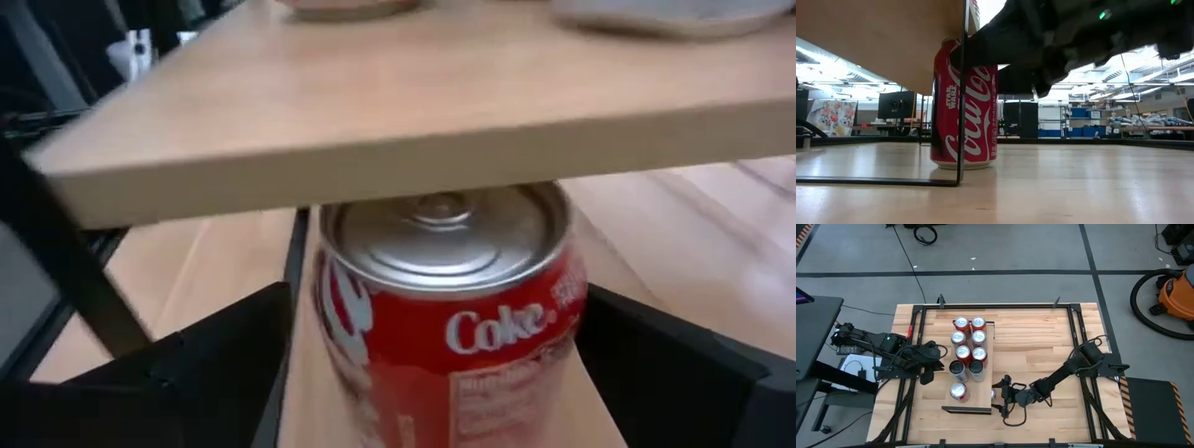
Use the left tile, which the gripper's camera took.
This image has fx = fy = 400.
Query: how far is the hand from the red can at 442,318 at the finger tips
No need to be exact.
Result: 3 centimeters
